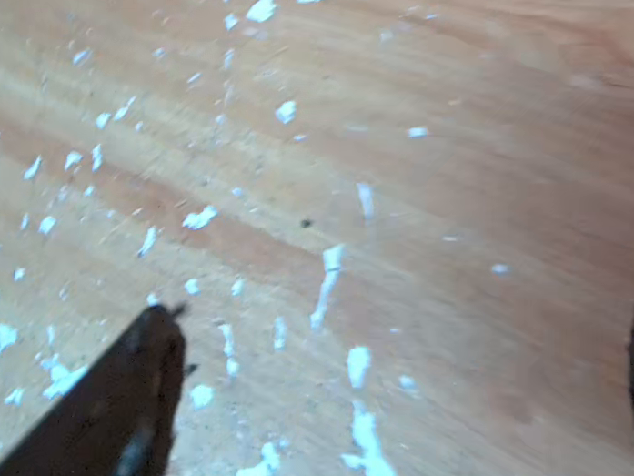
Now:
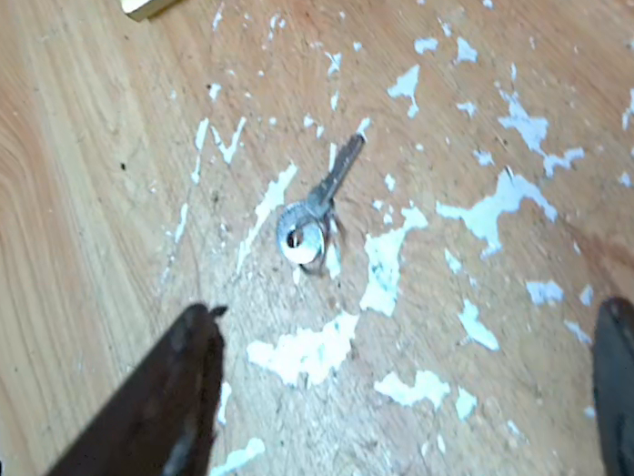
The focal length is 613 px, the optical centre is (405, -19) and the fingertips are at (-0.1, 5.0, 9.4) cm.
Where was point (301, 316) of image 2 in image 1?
out of view
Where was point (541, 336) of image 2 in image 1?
out of view
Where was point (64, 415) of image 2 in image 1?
out of view
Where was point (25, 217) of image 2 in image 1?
out of view
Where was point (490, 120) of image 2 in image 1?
[37, 397]
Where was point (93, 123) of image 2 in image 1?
out of view
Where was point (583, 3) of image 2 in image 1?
[99, 231]
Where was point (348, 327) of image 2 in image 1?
out of view
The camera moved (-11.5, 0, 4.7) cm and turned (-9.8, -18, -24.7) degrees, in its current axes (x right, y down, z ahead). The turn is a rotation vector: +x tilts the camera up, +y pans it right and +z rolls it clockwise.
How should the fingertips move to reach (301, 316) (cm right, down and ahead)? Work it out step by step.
Match in image 1: out of view, so can't triangulate
Depth by eye: about 19.9 cm
Right of the camera: about -3.4 cm
Down from the camera: about 10.2 cm
Offset = (right, down, depth) - fingertips = (-3.4, 10.2, 19.9) - (-0.1, 5.0, 9.4) = (-3.3, 5.2, 10.5) cm
Between the fingers? no
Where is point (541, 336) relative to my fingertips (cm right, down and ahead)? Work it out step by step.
Match in image 1: out of view, so can't triangulate
Depth by eye: about 17.4 cm
Right of the camera: about 3.9 cm
Down from the camera: about 9.4 cm
Offset = (right, down, depth) - fingertips = (3.9, 9.4, 17.4) - (-0.1, 5.0, 9.4) = (4.0, 4.4, 8.0) cm
Between the fingers? no
